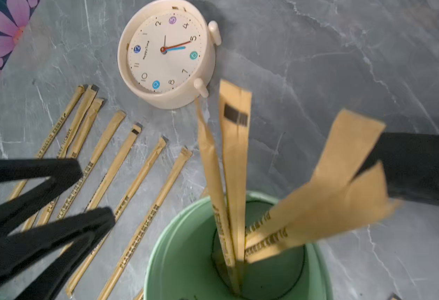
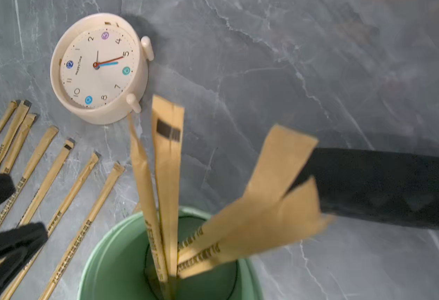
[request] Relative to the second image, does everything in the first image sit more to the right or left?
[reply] right
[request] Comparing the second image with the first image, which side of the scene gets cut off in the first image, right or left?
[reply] right
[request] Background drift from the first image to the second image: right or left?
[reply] left
